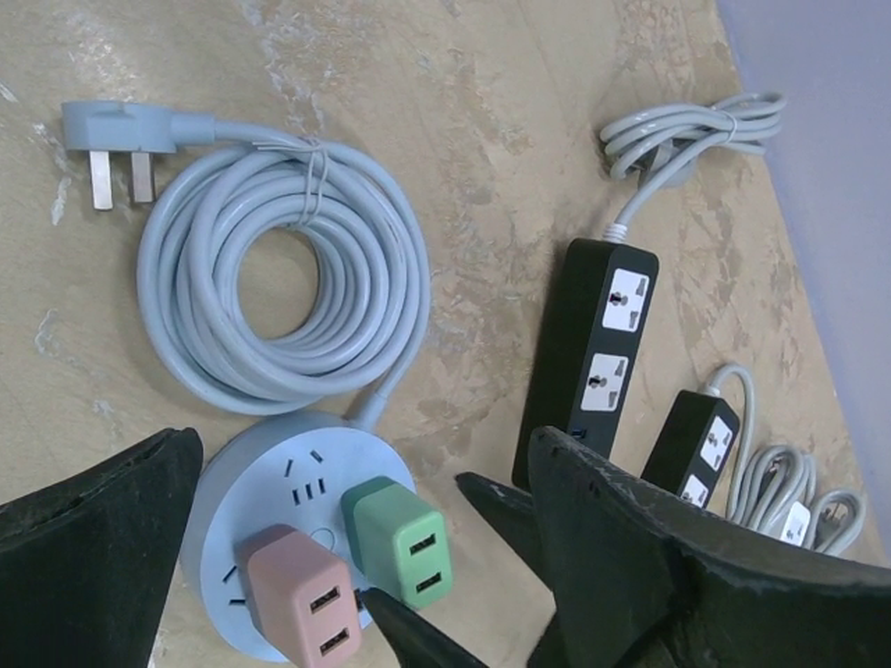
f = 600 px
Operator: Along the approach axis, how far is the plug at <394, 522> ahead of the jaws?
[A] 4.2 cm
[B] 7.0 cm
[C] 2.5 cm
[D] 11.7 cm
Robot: C
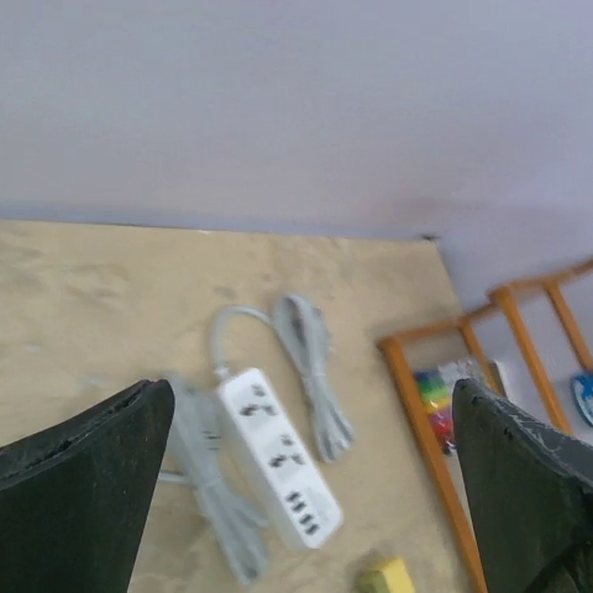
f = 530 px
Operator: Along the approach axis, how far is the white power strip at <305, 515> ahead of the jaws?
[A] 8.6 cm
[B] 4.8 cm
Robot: A
